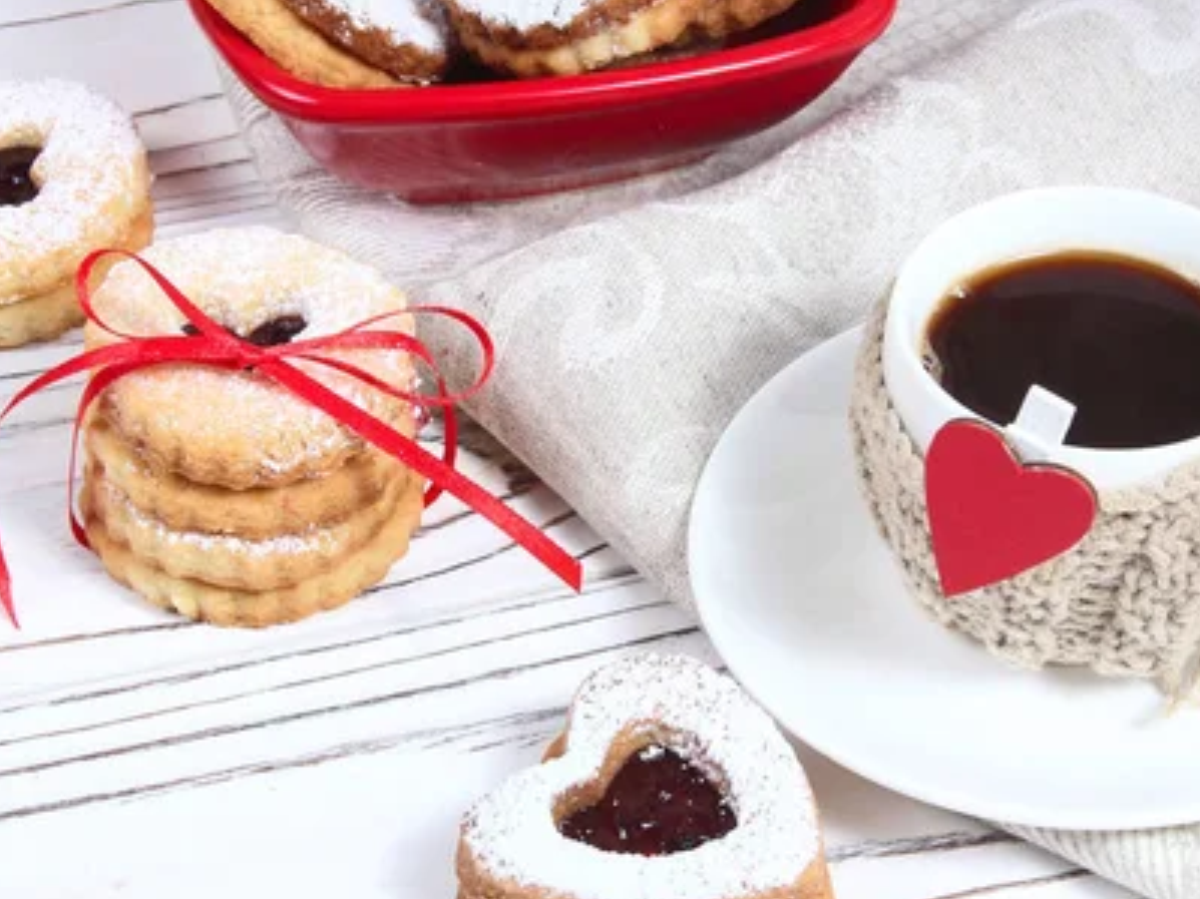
> What's the distance to the red ribbon at (296, 383) from the camera position?
1) 28.4 centimetres
2) 41.1 centimetres
3) 85.7 centimetres
4) 59.3 centimetres
4
> How far from the camera would you say the white saucer at (1051, 720) is?
1) 259.4 centimetres
2) 26.5 centimetres
3) 121.3 centimetres
4) 56.7 centimetres
4
